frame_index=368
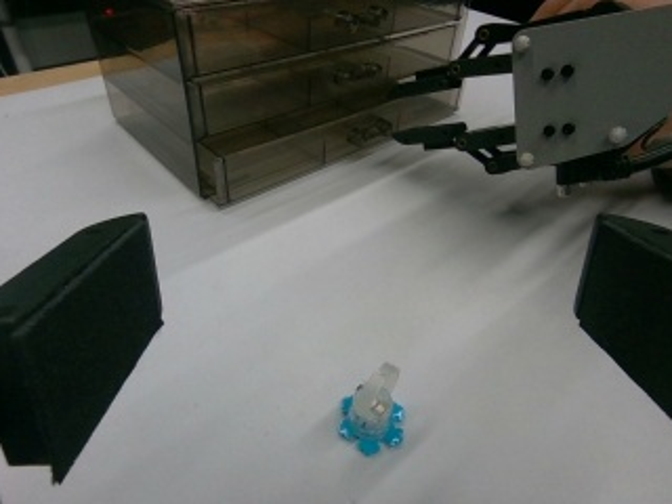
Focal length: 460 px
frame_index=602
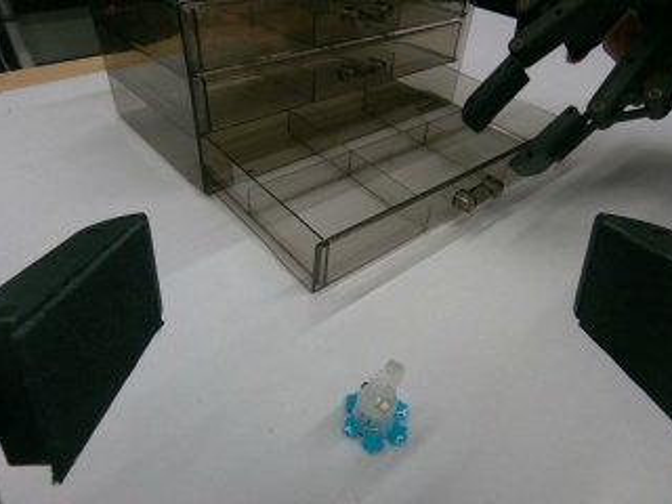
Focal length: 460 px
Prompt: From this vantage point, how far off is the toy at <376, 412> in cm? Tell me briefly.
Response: Around 15.7 centimetres.

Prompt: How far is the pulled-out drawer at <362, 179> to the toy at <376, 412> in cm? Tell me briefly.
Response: Straight line: 17.4 centimetres.

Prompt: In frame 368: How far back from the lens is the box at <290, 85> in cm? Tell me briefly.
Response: Looks like 27.1 centimetres.

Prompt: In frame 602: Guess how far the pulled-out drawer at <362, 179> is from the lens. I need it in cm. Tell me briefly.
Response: Approximately 29.7 centimetres.

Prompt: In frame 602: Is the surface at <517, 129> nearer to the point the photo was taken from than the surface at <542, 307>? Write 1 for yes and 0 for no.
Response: 0

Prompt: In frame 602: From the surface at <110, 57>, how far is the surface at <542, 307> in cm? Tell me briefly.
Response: 30.9 centimetres or so.

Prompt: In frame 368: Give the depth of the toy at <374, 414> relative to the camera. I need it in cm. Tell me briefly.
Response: About 15.7 centimetres.

